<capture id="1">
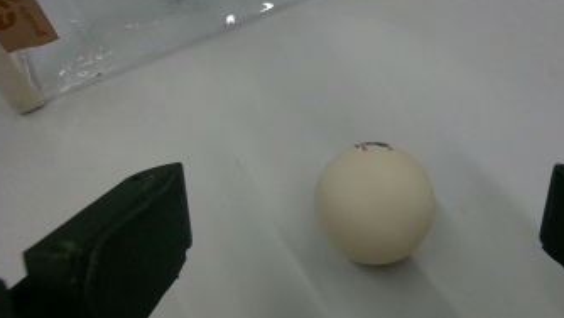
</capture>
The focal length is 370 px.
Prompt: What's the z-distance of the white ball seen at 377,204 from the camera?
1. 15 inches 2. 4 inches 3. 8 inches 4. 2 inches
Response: 2

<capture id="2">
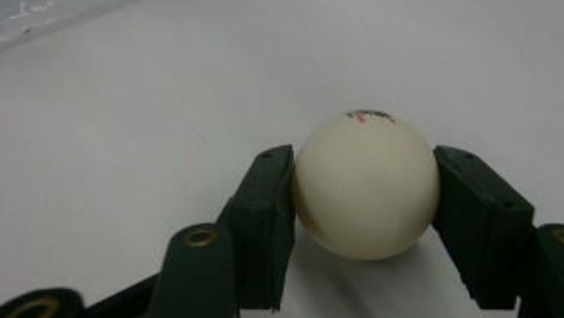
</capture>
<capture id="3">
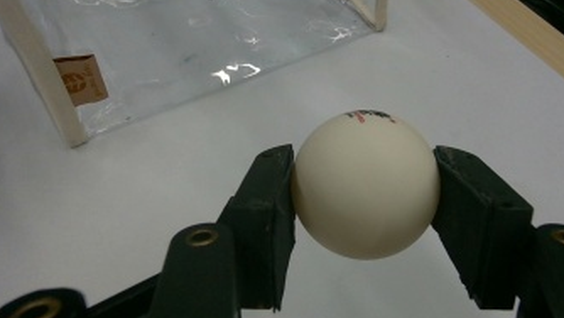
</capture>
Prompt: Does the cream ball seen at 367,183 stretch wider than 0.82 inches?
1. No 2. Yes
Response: 2

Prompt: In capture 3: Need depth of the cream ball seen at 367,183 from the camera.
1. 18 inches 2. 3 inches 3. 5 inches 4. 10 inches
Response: 2

